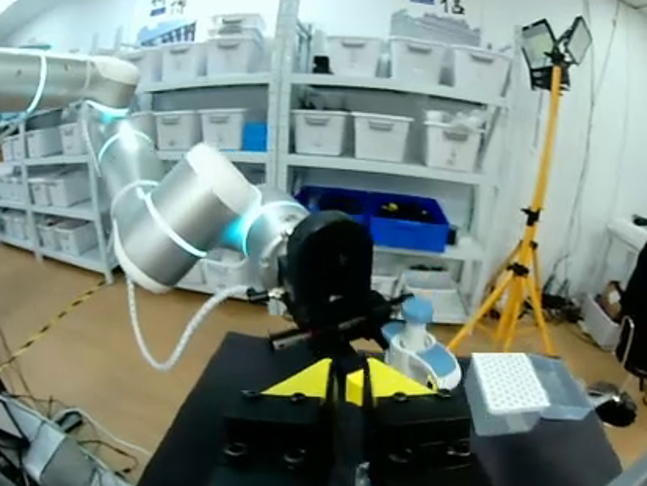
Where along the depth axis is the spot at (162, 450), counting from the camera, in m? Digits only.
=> 0.347
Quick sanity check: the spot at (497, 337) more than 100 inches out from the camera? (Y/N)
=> N.
